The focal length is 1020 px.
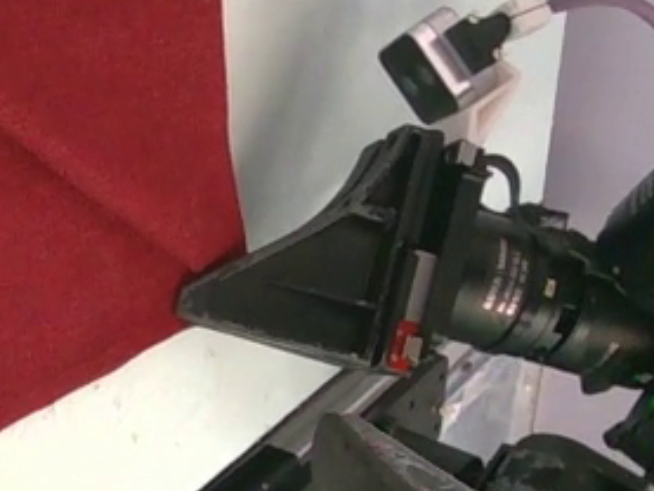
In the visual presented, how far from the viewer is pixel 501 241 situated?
44.0 centimetres

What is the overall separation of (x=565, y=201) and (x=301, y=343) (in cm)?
48.0

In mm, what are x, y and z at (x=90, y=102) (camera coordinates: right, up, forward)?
(-82, 50, 349)

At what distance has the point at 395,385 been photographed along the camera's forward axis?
0.655m

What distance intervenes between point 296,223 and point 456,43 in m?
0.111

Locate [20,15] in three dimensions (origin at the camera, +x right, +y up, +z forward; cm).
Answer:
(-9.6, 7.3, 31.1)

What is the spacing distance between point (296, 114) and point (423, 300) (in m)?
0.114

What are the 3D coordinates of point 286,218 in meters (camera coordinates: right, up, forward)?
(-0.021, 0.013, 0.497)

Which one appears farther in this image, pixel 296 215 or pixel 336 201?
pixel 296 215

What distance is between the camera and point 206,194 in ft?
1.375

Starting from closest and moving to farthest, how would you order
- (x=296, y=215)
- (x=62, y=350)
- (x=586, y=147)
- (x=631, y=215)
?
(x=62, y=350)
(x=631, y=215)
(x=296, y=215)
(x=586, y=147)

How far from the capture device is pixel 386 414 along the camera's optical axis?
0.638m

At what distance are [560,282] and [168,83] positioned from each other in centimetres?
17.9

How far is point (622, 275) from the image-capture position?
1.413ft

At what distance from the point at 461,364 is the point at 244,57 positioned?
0.373 meters

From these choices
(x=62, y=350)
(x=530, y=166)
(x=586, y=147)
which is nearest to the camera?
(x=62, y=350)

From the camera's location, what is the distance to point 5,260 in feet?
1.086

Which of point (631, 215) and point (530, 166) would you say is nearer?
point (631, 215)

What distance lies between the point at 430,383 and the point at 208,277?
0.300 m

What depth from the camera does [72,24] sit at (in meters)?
0.331

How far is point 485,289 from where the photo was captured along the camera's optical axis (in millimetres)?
434

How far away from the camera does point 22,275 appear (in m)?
0.340

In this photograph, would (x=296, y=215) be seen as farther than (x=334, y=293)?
Yes
